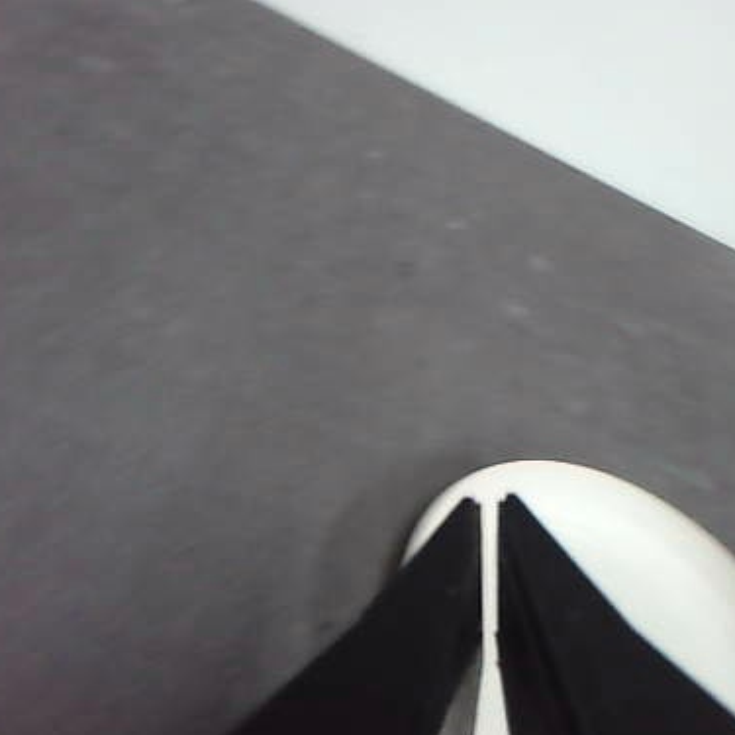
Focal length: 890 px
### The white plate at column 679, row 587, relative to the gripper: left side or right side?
right

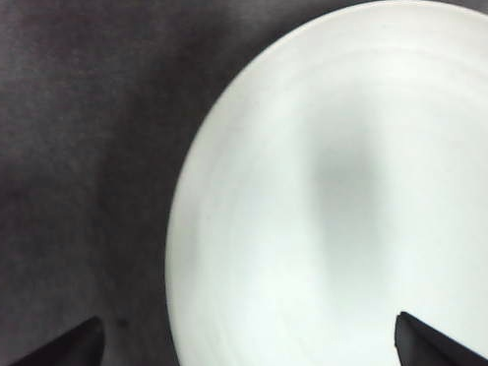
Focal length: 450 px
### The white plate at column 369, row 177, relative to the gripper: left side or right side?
right

